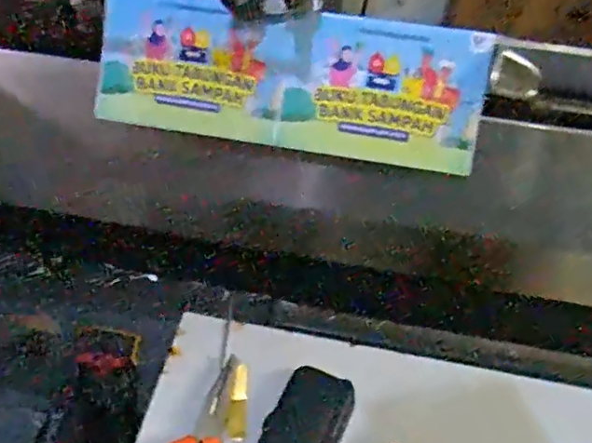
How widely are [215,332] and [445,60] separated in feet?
0.920

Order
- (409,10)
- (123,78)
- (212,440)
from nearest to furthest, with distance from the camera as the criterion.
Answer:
(212,440)
(123,78)
(409,10)

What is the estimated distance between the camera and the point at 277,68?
1.541 feet

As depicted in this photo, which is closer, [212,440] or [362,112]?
[212,440]

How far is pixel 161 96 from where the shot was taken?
19.29 inches

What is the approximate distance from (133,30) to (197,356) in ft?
0.888

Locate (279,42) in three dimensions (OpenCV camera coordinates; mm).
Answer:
(-13, -143, 464)

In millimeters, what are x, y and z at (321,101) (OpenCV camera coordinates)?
(20, -96, 472)

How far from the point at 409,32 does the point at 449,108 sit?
0.067m

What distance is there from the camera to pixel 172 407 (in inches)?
16.72

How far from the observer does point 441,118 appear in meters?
0.466

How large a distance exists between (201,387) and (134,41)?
11.19 inches

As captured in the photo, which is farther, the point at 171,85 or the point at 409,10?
the point at 409,10

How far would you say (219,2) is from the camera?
1.528 ft

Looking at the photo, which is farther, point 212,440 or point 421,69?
point 421,69

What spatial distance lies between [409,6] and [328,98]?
61.6 cm

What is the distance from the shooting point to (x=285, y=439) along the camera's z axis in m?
0.417

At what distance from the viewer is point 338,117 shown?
47.3 centimetres

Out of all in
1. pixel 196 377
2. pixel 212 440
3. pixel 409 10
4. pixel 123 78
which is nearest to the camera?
pixel 212 440

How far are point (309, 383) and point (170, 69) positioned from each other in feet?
0.909

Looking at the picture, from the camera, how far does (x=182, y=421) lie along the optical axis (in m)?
0.417

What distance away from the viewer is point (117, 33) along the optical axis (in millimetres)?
481

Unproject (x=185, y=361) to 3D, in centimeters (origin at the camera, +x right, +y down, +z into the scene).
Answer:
(-8.5, 10.8, 45.3)
